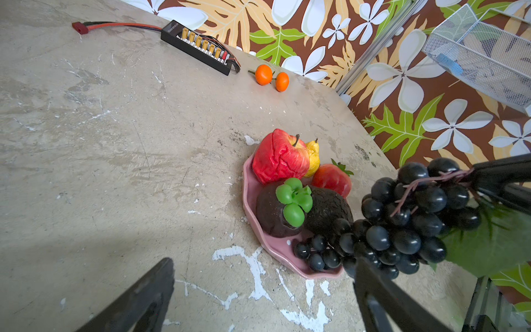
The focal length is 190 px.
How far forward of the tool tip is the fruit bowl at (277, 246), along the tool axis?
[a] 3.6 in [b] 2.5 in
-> [a] 3.6 in
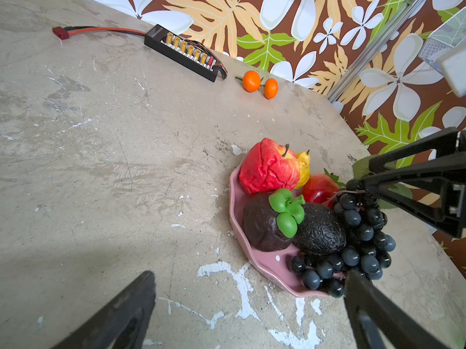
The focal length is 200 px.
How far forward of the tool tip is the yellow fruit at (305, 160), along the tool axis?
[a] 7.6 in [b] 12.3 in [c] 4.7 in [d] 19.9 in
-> [a] 7.6 in
